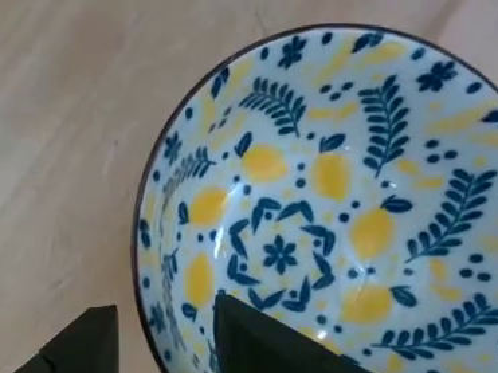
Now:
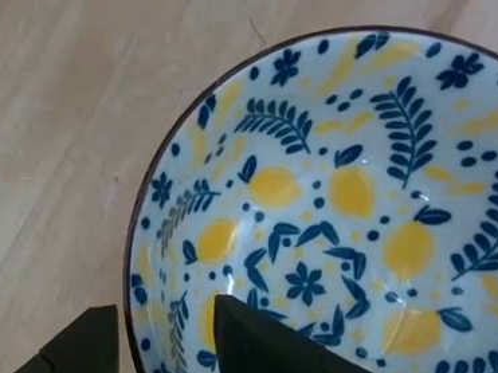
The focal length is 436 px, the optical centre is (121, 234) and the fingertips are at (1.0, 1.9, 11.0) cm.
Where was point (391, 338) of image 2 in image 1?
[348, 309]
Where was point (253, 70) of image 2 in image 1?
[264, 50]
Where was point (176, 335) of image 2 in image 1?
[167, 284]
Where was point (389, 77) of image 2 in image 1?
[378, 74]
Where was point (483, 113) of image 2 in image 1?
[451, 116]
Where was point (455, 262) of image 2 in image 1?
[410, 246]
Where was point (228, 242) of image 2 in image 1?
[217, 209]
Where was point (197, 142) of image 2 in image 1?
[207, 110]
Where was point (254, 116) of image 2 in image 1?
[257, 94]
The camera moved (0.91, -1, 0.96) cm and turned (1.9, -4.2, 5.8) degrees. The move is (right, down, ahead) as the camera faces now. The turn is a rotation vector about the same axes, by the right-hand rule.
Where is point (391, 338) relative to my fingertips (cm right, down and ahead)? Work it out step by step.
Same point in image 1: (348, 309)
Lens distortion: small
Corrected for the turn = (348, 309) rotated by (-1.9, 4.2, -5.8) degrees = (399, 301)
Parallax in y = 301 − 338 = -37 px
Pixels from centre = 301 − 234 = 67 px
Depth = (focal length × move down − pixels from centre × move ahead) ÷ parallax = (436 × (-1) − 67 × 0.96) ÷ (-37) = (-436 − 64.32) ÷ (-37) = -500.32 ÷ (-37) = 13.5 cm
Right of the camera = (x − centre x) × depth ÷ focal length = (391 − 121) × 13.5 ÷ 436 = 8.4 cm
Down from the camera = (y − centre y) × depth ÷ focal length = (338 − 234) × 13.5 ÷ 436 = 3.2 cm
From the fingertips = (right, down, depth) − fingertips = (8.4, 3.2, 13.5) − (1.0, 1.9, 11.0) = (7.4, 1.3, 2.5) cm
Between the fingers? no
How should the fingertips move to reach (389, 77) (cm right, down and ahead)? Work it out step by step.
Same point in image 1: (378, 74)
Lens distortion: small
Corrected for the turn = (378, 74) rotated by (-1.9, 4.2, -5.8) degrees = (402, 56)
Parallax in y = 56 − 77 = -21 px
Pixels from centre = 56 − 234 = -178 px
Depth = (focal length × move down − pixels from centre × move ahead) ÷ parallax = (436 × (-1) − (-178) × 0.96) ÷ (-21) = (-436 − (-170.88)) ÷ (-21) = -265.12 ÷ (-21) = 12.6 cm
Right of the camera = (x − centre x) × depth ÷ focal length = (389 − 121) × 12.6 ÷ 436 = 7.7 cm
Down from the camera = (y − centre y) × depth ÷ focal length = (77 − 234) × 12.6 ÷ 436 = -4.5 cm
From the fingertips = (right, down, depth) − fingertips = (7.7, -4.5, 12.6) − (1.0, 1.9, 11.0) = (6.7, -6.4, 1.6) cm
Between the fingers? no
